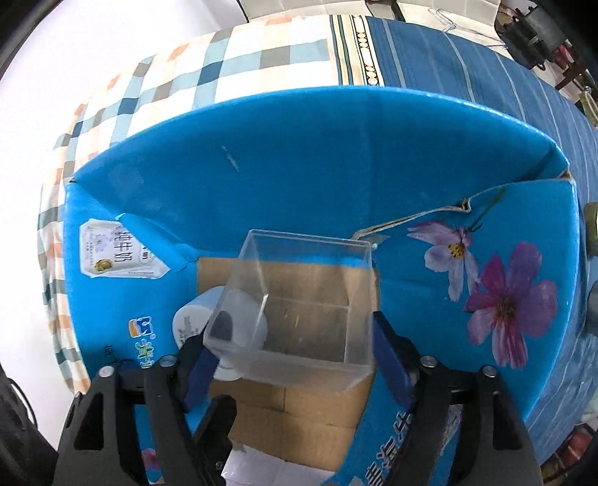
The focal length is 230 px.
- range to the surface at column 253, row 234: 13.0 cm
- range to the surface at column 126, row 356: 13.7 cm
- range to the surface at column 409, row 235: 11.0 cm
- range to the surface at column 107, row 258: 12.3 cm
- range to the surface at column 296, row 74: 15.8 cm
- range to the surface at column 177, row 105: 19.0 cm
